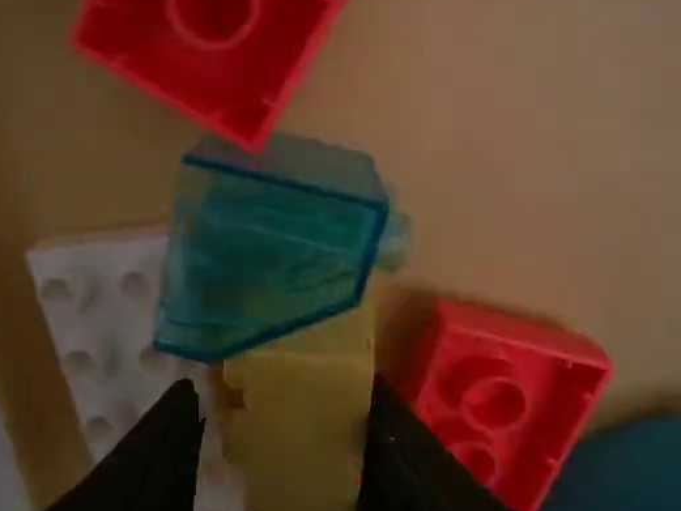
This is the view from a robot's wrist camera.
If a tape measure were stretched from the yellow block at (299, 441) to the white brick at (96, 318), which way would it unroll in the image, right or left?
Left.
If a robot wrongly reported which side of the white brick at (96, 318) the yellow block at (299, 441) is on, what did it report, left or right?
Left.
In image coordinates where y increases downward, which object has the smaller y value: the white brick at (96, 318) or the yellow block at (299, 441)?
The white brick.
